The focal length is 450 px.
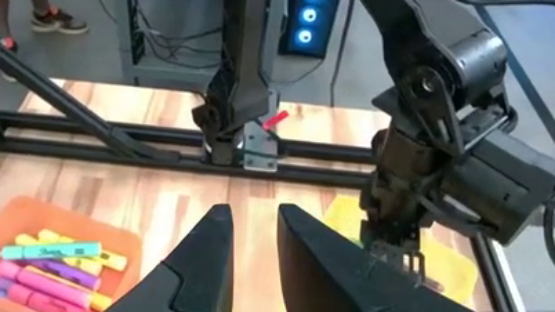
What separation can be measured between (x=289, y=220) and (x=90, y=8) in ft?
8.725

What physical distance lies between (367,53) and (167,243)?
2144mm

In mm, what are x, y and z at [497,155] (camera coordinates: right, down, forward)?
(160, -1, 353)

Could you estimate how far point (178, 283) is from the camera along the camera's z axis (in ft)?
0.217

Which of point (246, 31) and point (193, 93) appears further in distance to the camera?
point (193, 93)

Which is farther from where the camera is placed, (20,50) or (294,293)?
(20,50)

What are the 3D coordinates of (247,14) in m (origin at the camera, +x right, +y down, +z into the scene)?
(-0.034, -0.157, 0.495)

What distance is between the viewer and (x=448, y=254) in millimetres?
607

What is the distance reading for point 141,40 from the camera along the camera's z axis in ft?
5.797

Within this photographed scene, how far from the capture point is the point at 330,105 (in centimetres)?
216.1

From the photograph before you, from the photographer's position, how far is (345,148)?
743mm

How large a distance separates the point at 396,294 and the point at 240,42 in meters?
0.482

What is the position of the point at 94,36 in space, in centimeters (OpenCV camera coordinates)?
(-95.2, -62.3, 222.8)

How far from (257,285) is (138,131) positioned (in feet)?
1.000

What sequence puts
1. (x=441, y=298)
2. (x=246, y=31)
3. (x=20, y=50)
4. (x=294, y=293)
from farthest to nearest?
1. (x=20, y=50)
2. (x=246, y=31)
3. (x=294, y=293)
4. (x=441, y=298)

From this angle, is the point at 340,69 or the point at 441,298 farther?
the point at 340,69

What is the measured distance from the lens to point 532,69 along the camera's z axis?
2656mm

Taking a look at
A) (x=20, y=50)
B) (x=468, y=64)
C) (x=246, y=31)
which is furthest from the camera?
(x=20, y=50)

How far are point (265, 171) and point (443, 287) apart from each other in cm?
28.3

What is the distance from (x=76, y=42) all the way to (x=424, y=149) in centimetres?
220.4

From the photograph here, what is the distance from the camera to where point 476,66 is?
342mm

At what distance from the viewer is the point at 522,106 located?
7.839ft

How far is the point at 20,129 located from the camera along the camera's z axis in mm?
675
